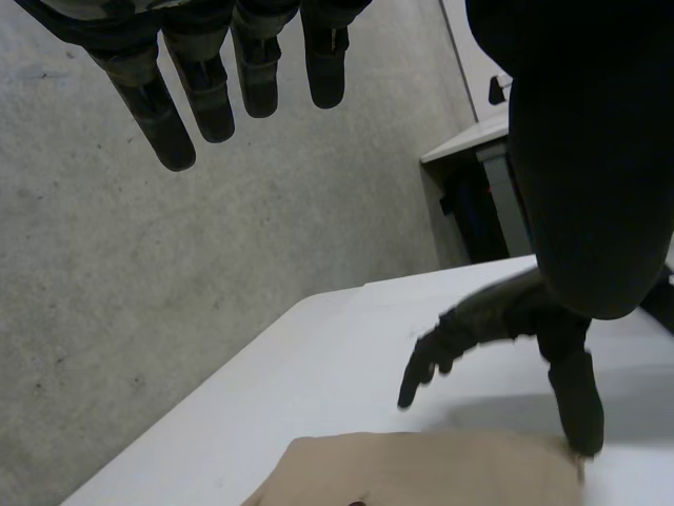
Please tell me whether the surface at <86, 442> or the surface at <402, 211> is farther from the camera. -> surface at <402, 211>
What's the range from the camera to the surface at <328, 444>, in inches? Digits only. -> 15.6
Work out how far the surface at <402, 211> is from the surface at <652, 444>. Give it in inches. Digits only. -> 50.0
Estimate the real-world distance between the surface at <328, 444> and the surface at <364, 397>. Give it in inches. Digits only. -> 4.5
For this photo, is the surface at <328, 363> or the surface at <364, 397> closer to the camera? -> surface at <364, 397>
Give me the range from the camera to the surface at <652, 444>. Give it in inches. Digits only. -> 12.0
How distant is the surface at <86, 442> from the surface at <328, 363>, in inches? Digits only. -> 14.3
